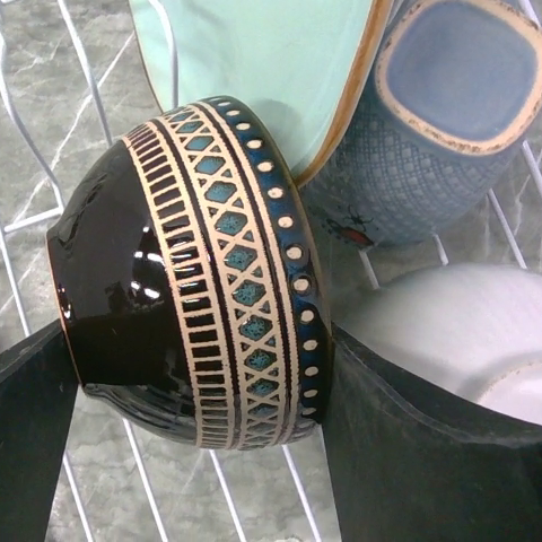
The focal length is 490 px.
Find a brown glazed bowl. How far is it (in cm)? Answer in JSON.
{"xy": [191, 299], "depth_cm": 11.1}
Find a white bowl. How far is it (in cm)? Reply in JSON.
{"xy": [487, 328], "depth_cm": 15.2}
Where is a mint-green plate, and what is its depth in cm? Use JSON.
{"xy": [281, 53], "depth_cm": 13.7}
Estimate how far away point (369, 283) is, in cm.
23.2
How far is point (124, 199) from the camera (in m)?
0.12
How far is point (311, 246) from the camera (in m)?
0.11
